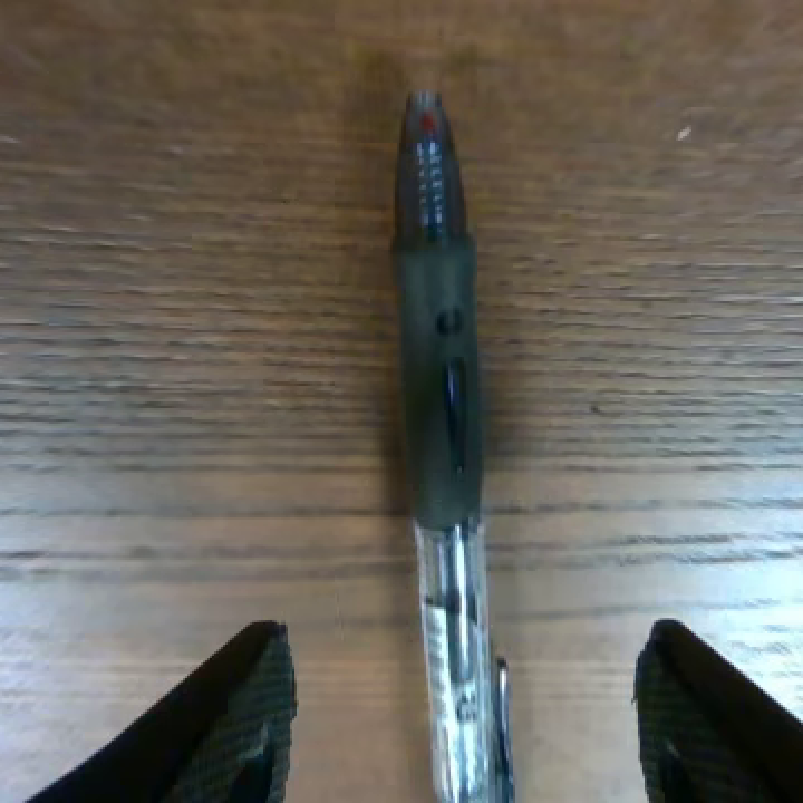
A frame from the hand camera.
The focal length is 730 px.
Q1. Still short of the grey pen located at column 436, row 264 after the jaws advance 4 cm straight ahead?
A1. No

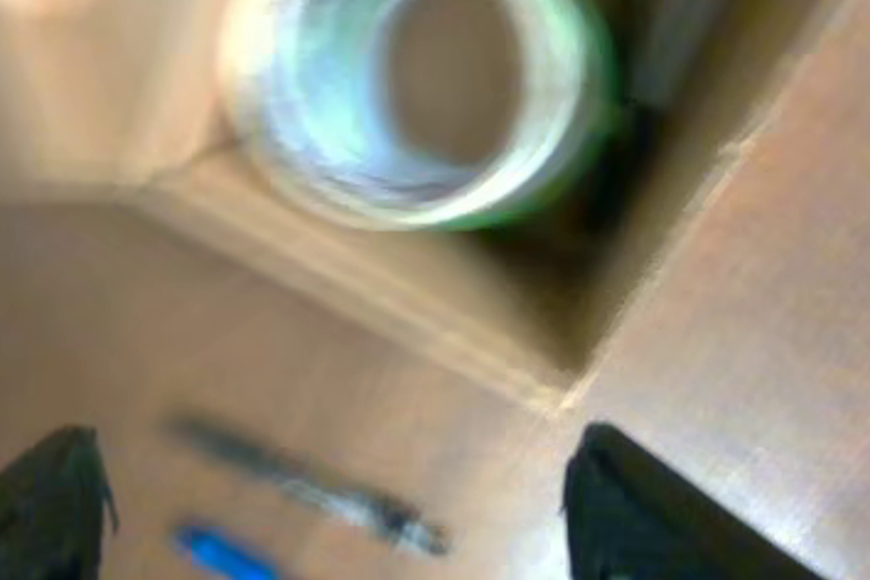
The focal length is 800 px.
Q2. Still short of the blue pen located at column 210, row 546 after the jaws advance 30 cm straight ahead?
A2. No

